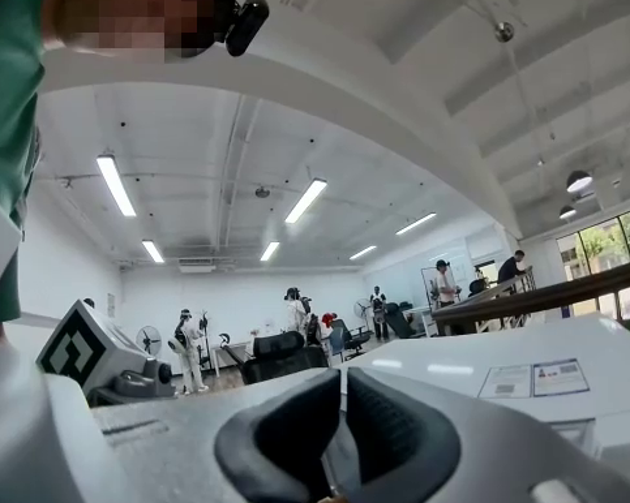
Figure out the depth difference between pixel column 213, row 115 and the closer pixel column 471, row 316
Answer in m. Round it. Number only.
1.4
How far does the camera sit from pixel column 292, row 359, in m? Round it. Number only.
1.2
Would you say pixel column 317, row 262 or pixel column 200, row 117 is farther from the camera?
pixel column 317, row 262
